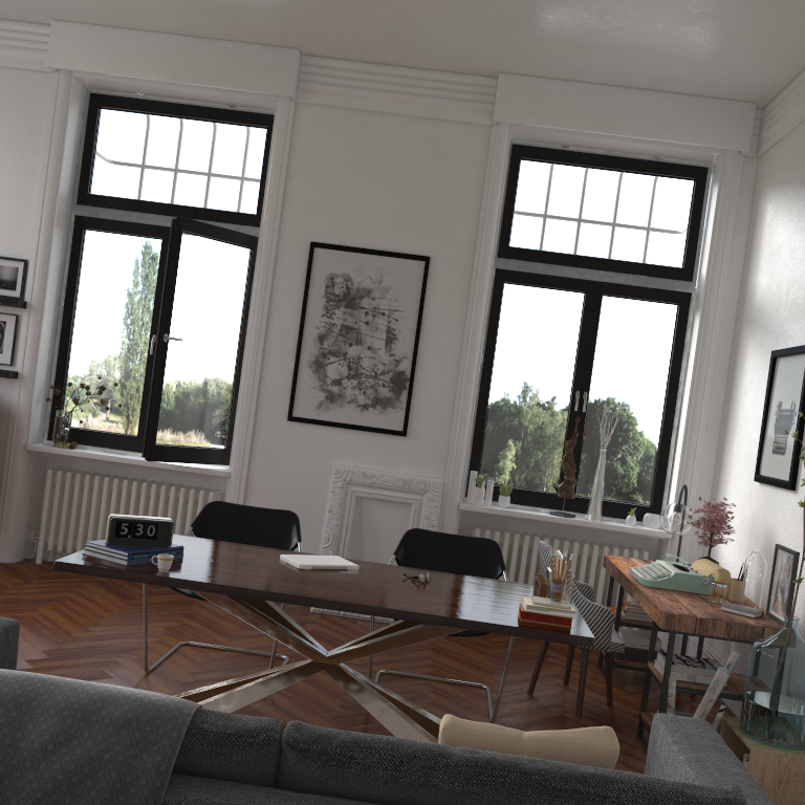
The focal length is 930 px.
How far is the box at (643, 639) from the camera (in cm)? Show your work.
Opposite edges: (619, 633), (665, 640)
Physical span ~ 30.4 cm
Span in the image = sqrt((665 - 619)**2 + (640 - 633)**2) = 47 px
Distance = focal length * physical span / span in the image = 930 * 30.4 / 47 = 601.5 cm
